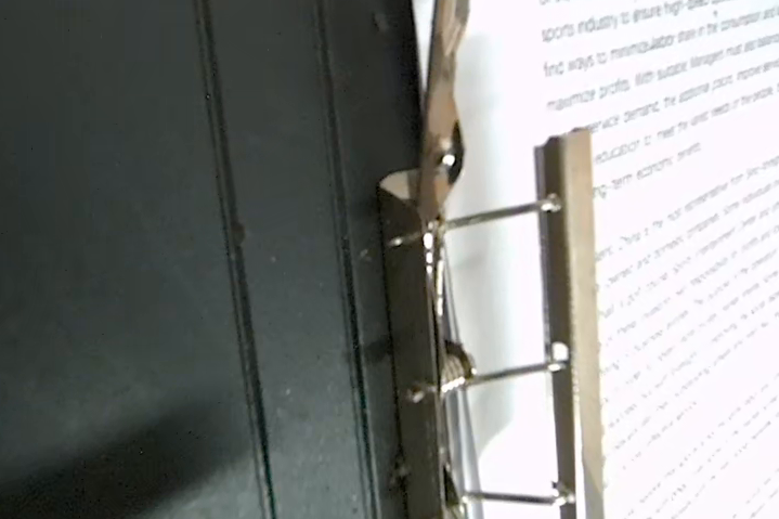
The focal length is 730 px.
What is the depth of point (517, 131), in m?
0.139
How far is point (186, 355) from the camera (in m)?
0.105
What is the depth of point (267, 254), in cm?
11.1
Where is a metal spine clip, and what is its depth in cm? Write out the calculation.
Position in the image: (436, 373)
Edges: (390, 323), (595, 313)
Size in pixels = √((595 - 390)² + (323 - 313)²) = 205 px
Actual size ≈ 3.4 cm
Depth = focal length × actual size / size in pixels = 730 × 3.4 / 205 = 12.1 cm
